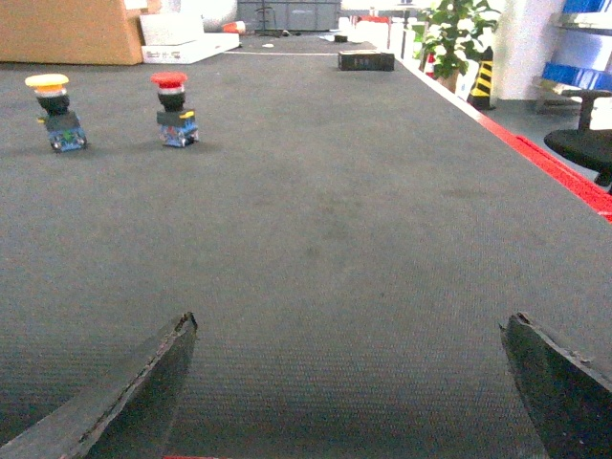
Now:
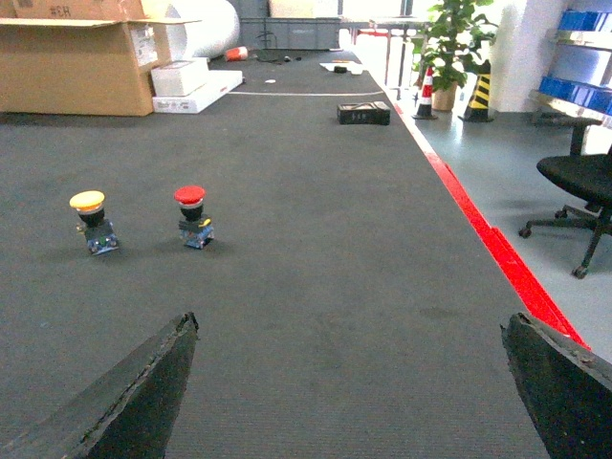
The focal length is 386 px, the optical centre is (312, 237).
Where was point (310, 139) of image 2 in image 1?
[309, 79]
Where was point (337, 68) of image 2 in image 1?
[337, 37]
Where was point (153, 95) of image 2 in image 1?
[142, 43]
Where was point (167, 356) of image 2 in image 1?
on the gripper
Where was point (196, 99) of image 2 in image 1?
[189, 52]
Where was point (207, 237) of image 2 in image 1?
[190, 136]
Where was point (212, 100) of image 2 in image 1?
[206, 56]
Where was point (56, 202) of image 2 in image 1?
[22, 117]
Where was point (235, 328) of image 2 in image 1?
[217, 204]
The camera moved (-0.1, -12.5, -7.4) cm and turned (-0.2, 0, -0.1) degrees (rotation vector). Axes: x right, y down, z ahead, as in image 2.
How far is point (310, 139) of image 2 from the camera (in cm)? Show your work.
Match in image 1: (309, 79)
Lens distortion: small
With the camera's turn undone = (309, 79) rotated by (0.2, 0, 0.1) degrees = (309, 77)
Parallax in y = 77 − 139 = -62 px
Pixels from centre = 77 − 237 = -160 px
Depth = (focal length × move down − pixels from centre × move ahead) ÷ parallax = (386 × (-12.5) − (-160) × (-7.4)) ÷ (-62) = (-4825 − 1184) ÷ (-62) = -6009 ÷ (-62) = 96.9 cm
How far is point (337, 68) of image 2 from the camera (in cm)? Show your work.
Match in image 1: (337, 37)
Lens distortion: small
With the camera's turn undone = (337, 37) rotated by (0.2, 0, 0.1) degrees = (337, 35)
Parallax in y = 35 − 68 = -33 px
Pixels from centre = 35 − 237 = -202 px
Depth = (focal length × move down − pixels from centre × move ahead) ÷ parallax = (386 × (-12.5) − (-202) × (-7.4)) ÷ (-33) = (-4825 − 1494.8) ÷ (-33) = -6319.8 ÷ (-33) = 191.5 cm
